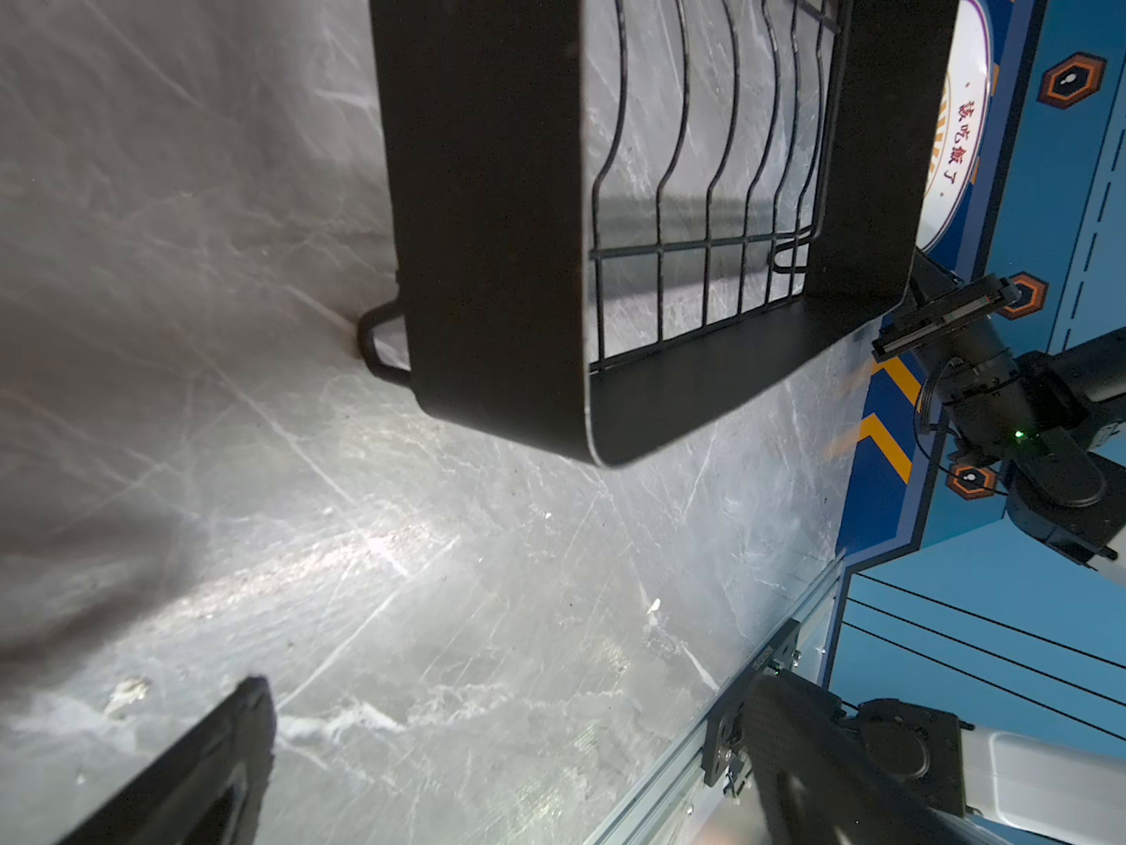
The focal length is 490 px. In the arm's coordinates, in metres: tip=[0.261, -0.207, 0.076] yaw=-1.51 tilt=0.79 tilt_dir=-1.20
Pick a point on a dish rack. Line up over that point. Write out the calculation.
Dish rack: pixel (572, 352)
Going straight down, the gripper lands at: (350, 573)
Error right in the picture ≈ 0.003 m
Error up in the picture ≈ 0.065 m
Picture right, in the arm's axes = (cos(yaw), sin(yaw)) = (cos(-1.51), sin(-1.51)) = (0.061, -0.998)
Picture up, in the arm's axes = (-sin(yaw), cos(yaw)) = (0.998, 0.061)
Move = error right × picture right + error up × picture up = 0.003 × (0.061, -0.998) + 0.065 × (0.998, 0.061) = (0.065, 0.001) m
Goal = tip + move = (0.261, -0.207) + (0.065, 0.001) = (0.326, -0.206) m
Distance to move = √(0.065² + 0.001²) = 0.065 m
Lined up already (within 0.02 m)? 0.065 ≥ 0.02, so no
